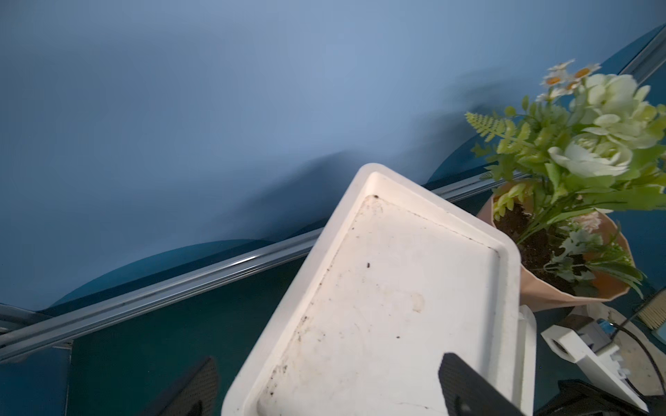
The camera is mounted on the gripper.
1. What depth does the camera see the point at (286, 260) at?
approx. 44 centimetres
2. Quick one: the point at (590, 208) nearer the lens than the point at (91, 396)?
yep
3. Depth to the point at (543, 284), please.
approx. 31 centimetres
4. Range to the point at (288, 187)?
approx. 40 centimetres
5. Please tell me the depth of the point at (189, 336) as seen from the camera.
approx. 42 centimetres
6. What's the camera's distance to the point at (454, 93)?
approx. 38 centimetres
